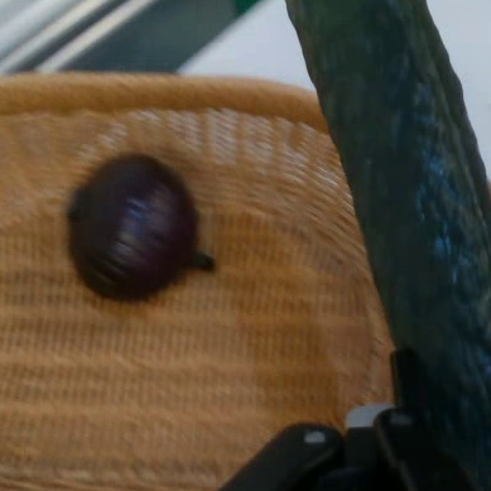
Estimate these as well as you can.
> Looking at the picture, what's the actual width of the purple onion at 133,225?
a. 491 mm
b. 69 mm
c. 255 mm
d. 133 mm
b
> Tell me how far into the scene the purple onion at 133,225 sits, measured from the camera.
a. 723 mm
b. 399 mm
b
